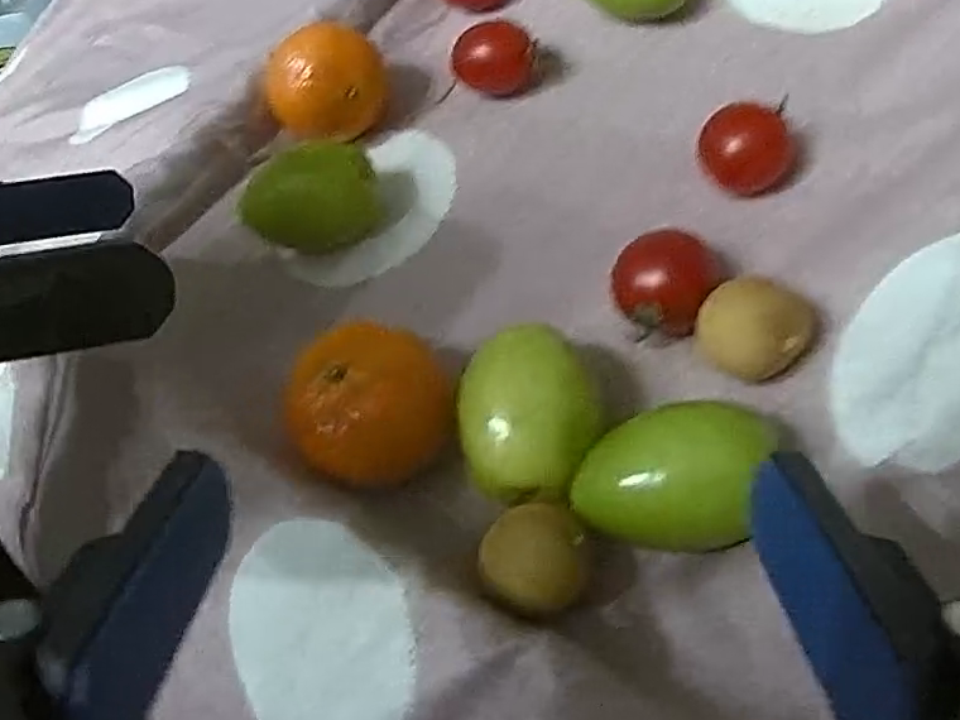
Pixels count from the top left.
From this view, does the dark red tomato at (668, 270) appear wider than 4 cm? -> nope
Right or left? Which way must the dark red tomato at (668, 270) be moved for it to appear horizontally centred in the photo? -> left
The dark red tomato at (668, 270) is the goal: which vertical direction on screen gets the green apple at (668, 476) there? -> up
